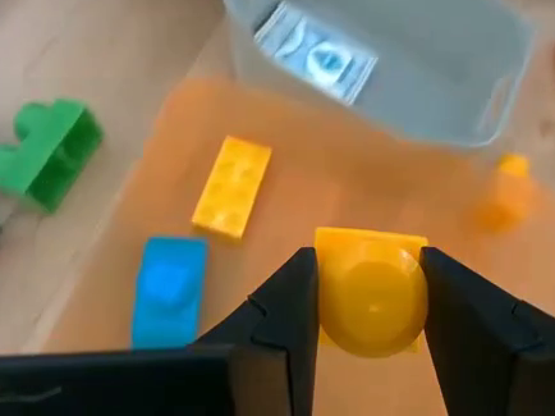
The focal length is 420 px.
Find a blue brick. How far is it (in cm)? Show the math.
Location: (168, 291)
Opposite edges: (137, 289), (202, 297)
Span in the image = sqrt((202 - 137)^2 + (297 - 289)^2) = 65 px
True span ≈ 3.2 cm
Distance from the camera = focal length * true span / span in the image = 420 * 3.2 / 65 = 20.7 cm
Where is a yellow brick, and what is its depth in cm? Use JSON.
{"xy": [365, 300], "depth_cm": 9.3}
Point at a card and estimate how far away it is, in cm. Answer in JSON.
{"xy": [321, 59], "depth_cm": 32.1}
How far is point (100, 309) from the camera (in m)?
0.237
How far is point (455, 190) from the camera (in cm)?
30.1
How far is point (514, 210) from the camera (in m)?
0.292
